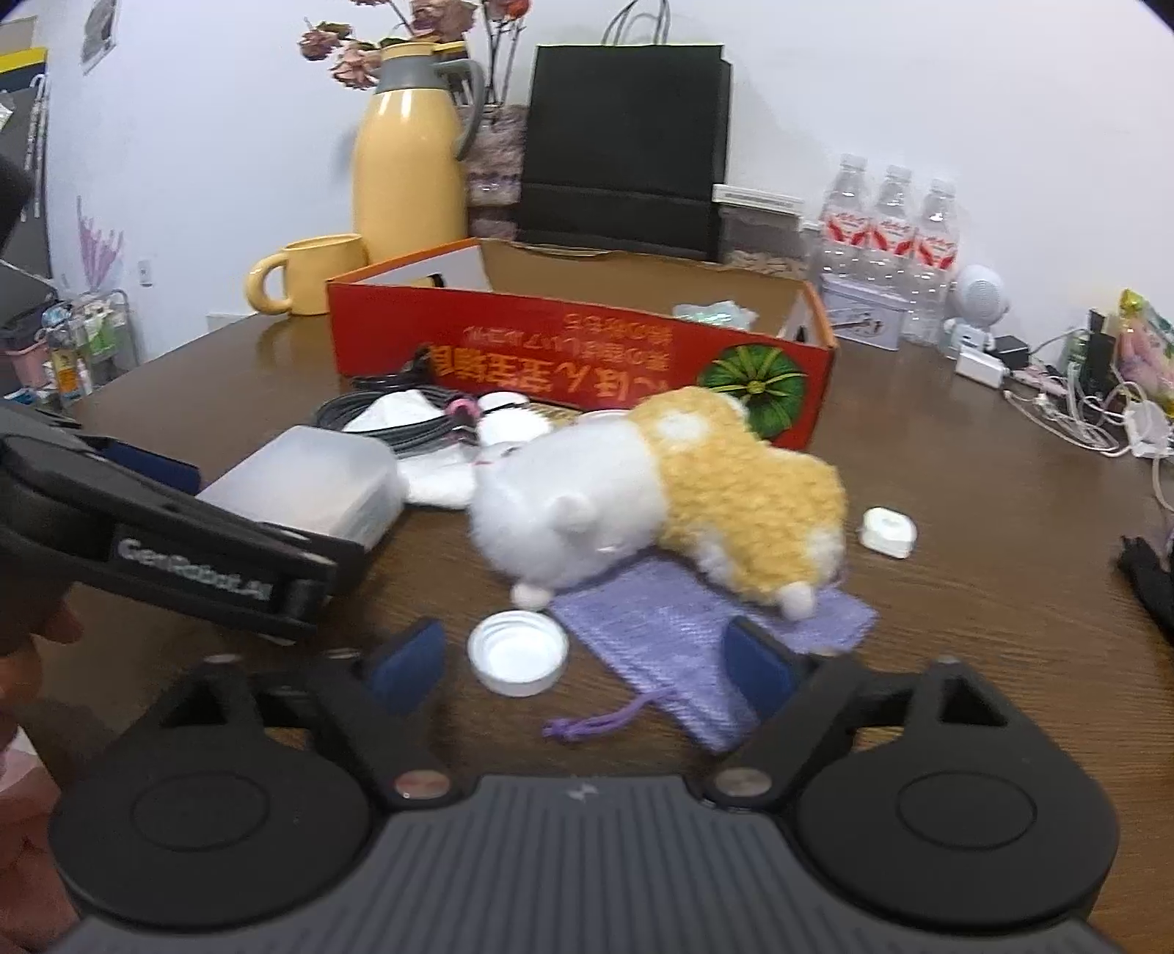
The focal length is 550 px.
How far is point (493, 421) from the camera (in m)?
0.271
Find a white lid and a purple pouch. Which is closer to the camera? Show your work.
White lid: pixel (517, 652), depth ≈ 16.5 cm
Purple pouch: pixel (704, 624), depth ≈ 18.5 cm
Comparison: 16.5 < 18.5
Closer to the camera: white lid
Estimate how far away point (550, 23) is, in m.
0.590
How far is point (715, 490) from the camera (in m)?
0.184
